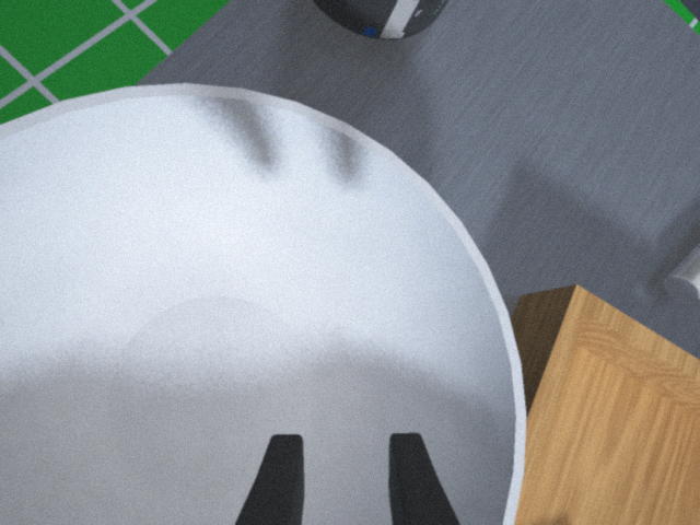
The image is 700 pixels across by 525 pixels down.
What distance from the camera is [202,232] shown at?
15.3 centimetres

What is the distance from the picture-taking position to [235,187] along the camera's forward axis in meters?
0.147

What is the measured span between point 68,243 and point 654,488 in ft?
0.739

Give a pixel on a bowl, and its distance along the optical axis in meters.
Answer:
[237, 316], 0.159 meters

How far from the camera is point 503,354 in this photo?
0.128m

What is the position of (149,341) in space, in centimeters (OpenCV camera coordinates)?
(-6.3, 2.5, 15.1)

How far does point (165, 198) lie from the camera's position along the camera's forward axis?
0.143m

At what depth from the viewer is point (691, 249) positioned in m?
0.218

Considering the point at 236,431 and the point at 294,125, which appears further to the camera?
the point at 236,431

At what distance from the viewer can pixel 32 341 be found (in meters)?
0.135

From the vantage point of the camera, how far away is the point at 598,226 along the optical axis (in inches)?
8.15

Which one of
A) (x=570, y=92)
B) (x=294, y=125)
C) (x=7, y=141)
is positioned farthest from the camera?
(x=570, y=92)

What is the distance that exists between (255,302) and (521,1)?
0.594ft

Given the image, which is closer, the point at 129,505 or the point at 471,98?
the point at 129,505

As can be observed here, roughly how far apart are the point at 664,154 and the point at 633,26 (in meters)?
0.066

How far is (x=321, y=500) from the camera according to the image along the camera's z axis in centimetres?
15.1

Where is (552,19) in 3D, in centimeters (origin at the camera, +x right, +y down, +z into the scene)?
(9.4, -11.2, 22.2)

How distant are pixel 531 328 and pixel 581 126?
102 mm
